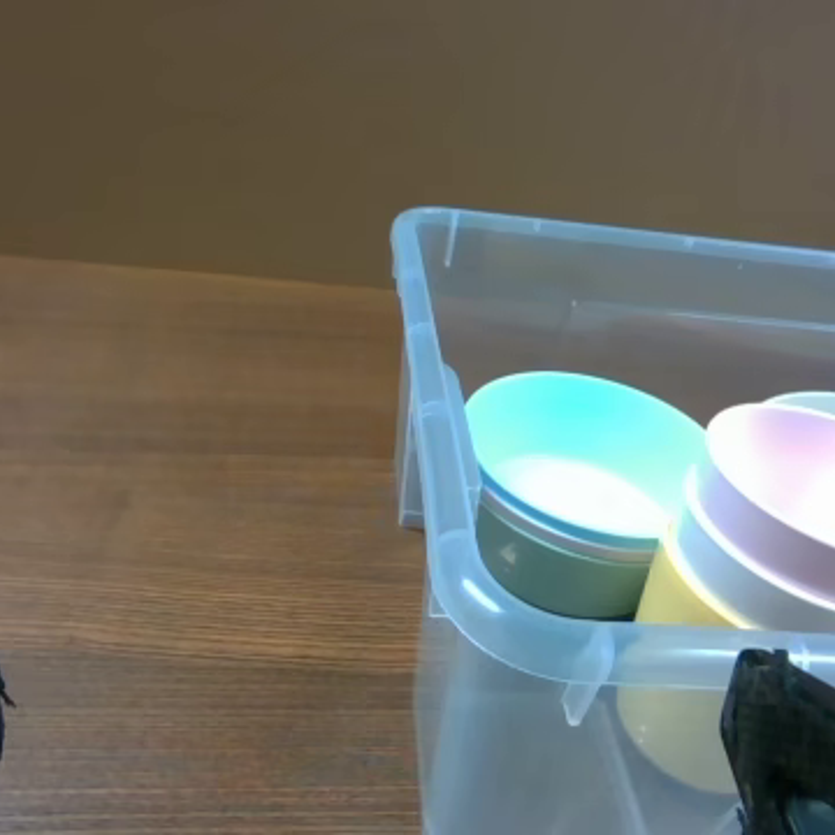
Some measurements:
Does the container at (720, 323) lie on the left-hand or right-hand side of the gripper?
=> My answer: right.
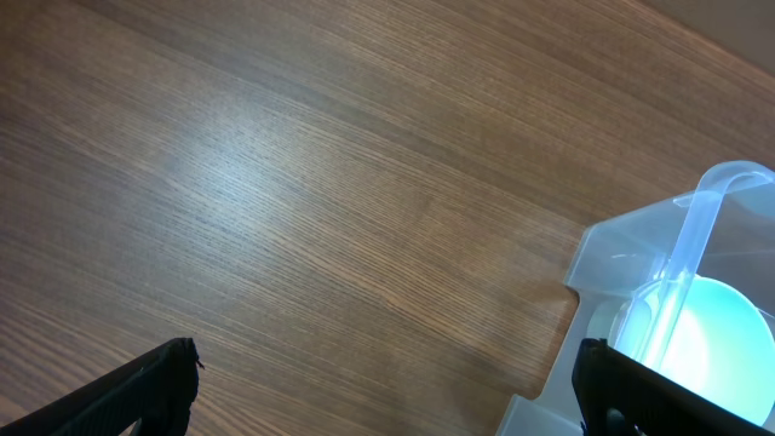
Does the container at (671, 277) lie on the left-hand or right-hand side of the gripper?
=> My answer: right.
